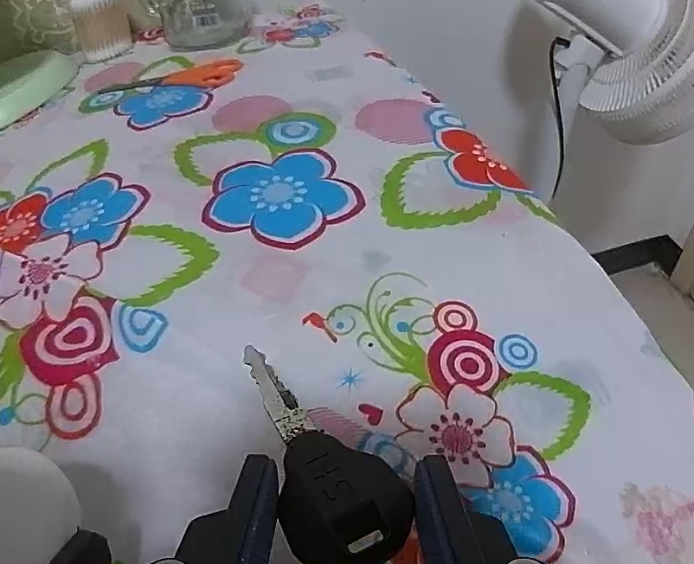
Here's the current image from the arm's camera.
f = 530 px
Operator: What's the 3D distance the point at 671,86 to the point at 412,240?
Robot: 17.1 inches
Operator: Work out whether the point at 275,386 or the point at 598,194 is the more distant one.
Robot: the point at 598,194
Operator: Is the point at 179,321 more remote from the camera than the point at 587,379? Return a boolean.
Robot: true
